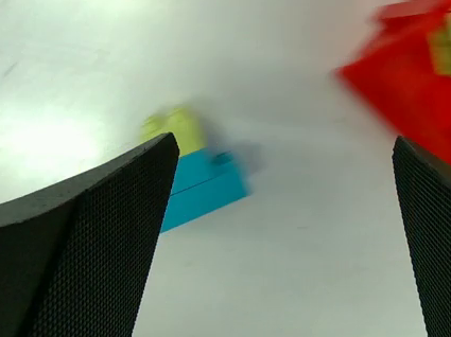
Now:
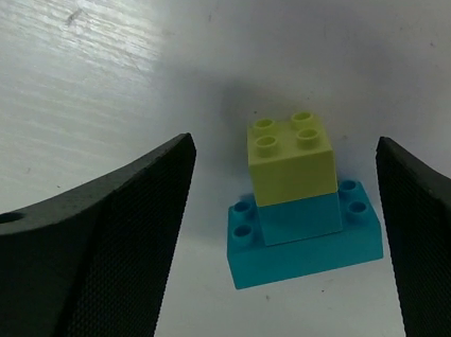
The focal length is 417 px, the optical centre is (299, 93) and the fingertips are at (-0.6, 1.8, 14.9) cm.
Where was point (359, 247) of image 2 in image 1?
[224, 188]
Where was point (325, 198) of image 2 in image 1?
[194, 155]
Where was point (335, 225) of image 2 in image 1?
[205, 173]
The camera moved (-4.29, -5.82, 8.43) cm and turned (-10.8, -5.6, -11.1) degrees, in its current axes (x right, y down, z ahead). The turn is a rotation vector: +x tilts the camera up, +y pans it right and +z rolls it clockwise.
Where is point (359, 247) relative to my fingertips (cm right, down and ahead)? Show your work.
In image 1: (224, 188)
Lens distortion: small
Without the rotation = (224, 188) rotated by (10.8, 5.6, 11.1) degrees = (258, 96)
Disparity in y = 96 − 247 = -151 px
Pixels from centre = 96 − 93 = 3 px
Depth = (focal length × move down − pixels from centre × move ahead) / disparity = (417 × (-5.82) − 3 × 8.43) / (-151) = (-2426.94 − 25.29) / (-151) = -2452.23 / (-151) = 16.2 cm
Right of the camera = (x − centre x) × depth / focal length = (359 − 299) × 16.2 / 417 = 2.3 cm
Down from the camera = (y − centre y) × depth / focal length = (247 − 93) × 16.2 / 417 = 6.0 cm
From the fingertips = (right, down, depth) − fingertips = (2.3, 6.0, 16.2) − (-0.6, 1.8, 14.9) = (2.9, 4.2, 1.3) cm
Would closing now pinch that exact spot? no
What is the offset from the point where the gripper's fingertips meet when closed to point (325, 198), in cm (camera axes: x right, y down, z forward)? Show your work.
In image 1: (194, 155)
Lens distortion: small
Without the rotation = (194, 155) rotated by (10.8, 5.6, 11.1) degrees = (235, 59)
Disparity in y = 59 − 198 = -139 px
Pixels from centre = 59 − 93 = -34 px
Depth = (focal length × move down − pixels from centre × move ahead) / disparity = (417 × (-5.82) − (-34) × 8.43) / (-139) = (-2426.94 − (-286.62)) / (-139) = -2140.32 / (-139) = 15.4 cm
Right of the camera = (x − centre x) × depth / focal length = (325 − 299) × 15.4 / 417 = 1.0 cm
Down from the camera = (y − centre y) × depth / focal length = (198 − 93) × 15.4 / 417 = 3.9 cm
From the fingertips = (right, down, depth) − fingertips = (1.0, 3.9, 15.4) − (-0.6, 1.8, 14.9) = (1.6, 2.1, 0.5) cm
Would closing now pinch that exact spot? maybe
